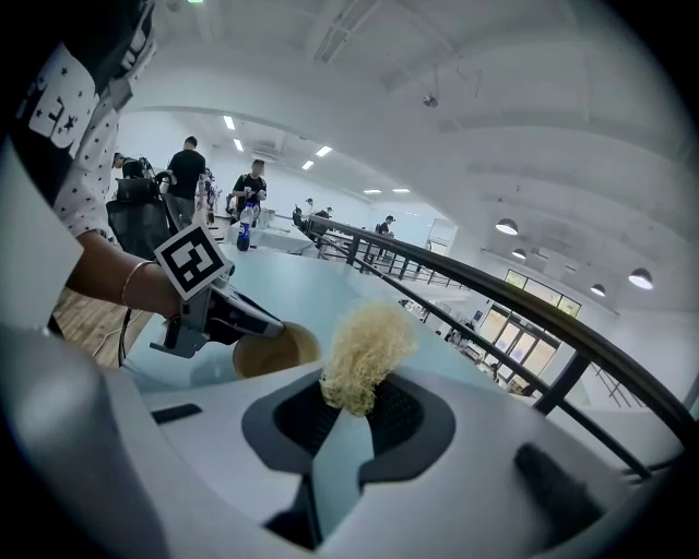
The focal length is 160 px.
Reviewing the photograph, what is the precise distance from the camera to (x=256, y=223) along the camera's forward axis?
156.4cm

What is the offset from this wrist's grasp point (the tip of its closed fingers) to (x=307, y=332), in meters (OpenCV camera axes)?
(-0.063, 0.026, 0.138)

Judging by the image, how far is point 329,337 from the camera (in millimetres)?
395

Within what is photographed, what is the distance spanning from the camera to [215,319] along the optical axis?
167 millimetres

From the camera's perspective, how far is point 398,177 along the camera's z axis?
2.978 metres

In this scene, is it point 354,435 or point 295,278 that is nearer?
point 354,435

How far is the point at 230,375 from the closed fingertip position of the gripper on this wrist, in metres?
0.243

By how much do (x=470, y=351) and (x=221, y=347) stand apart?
8722 millimetres

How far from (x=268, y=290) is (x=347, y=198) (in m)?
6.840

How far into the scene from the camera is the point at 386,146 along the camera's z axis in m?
2.543

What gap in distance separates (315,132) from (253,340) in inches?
119.19

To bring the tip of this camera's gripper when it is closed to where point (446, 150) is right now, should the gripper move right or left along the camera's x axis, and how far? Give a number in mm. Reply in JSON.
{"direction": "right", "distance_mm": 2190}

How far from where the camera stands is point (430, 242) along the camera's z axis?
5726 millimetres

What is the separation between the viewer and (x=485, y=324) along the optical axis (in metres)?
6.502

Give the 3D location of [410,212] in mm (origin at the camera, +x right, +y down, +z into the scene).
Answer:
(2271, -2724, 6057)

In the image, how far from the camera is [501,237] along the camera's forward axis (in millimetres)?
5056

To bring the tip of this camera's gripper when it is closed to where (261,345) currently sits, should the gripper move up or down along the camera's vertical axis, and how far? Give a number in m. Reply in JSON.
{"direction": "down", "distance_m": 0.045}

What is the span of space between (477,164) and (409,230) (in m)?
3.411

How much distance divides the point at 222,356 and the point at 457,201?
5.400m

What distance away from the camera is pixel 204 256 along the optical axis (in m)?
0.141

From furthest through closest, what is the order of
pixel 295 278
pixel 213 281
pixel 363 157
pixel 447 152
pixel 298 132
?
1. pixel 447 152
2. pixel 363 157
3. pixel 298 132
4. pixel 295 278
5. pixel 213 281

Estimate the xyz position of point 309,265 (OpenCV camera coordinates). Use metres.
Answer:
(-0.228, -0.082, 0.862)

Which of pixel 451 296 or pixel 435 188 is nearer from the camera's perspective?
pixel 435 188

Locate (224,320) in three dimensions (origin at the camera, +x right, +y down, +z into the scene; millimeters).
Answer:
(-161, 49, 175)

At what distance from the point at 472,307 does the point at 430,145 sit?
23.119ft

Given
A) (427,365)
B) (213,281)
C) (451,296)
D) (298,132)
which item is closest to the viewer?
(213,281)

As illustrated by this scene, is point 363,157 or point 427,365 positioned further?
point 363,157
